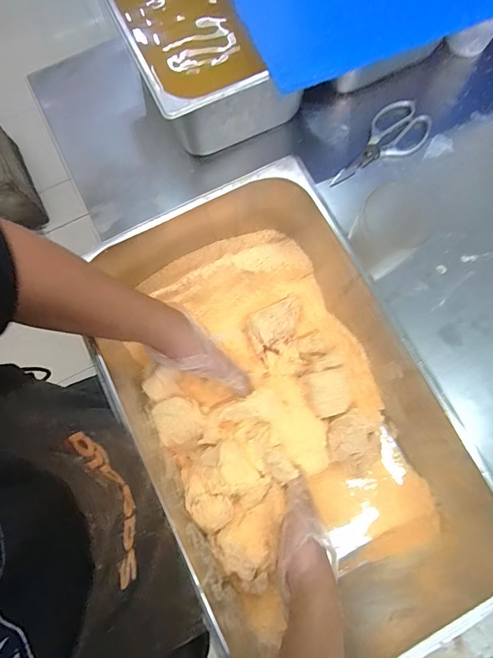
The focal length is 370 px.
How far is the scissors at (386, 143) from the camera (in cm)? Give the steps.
Opposite edges: (330, 181), (427, 140)
Real size across the view ≈ 17.1 cm
Apparent size = sqrt((427 - 330)^2 + (181 - 140)^2) = 105 px
Depth = focal length * real size / apparent size = 370 * 17.1 / 105 = 60.3 cm
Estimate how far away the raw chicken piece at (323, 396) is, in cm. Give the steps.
Opposite edges: (321, 371), (335, 416)
Real size across the view ≈ 5.9 cm
Apparent size = sqrt((335 - 321)^2 + (416 - 371)^2) = 47 px
Depth = focal length * real size / apparent size = 370 * 5.9 / 47 = 46.4 cm
